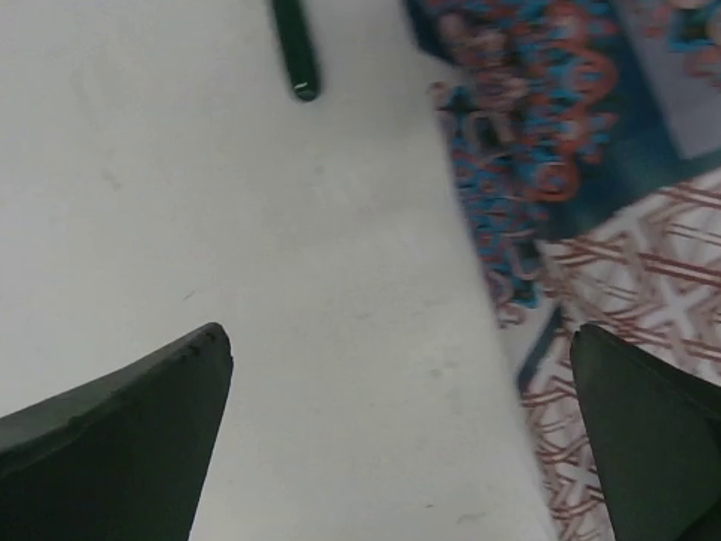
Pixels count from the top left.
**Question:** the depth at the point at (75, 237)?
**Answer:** about 310 mm

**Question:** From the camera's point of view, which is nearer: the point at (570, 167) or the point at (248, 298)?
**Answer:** the point at (570, 167)

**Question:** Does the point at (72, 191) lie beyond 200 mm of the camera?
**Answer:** yes

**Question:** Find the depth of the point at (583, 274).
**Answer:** about 226 mm

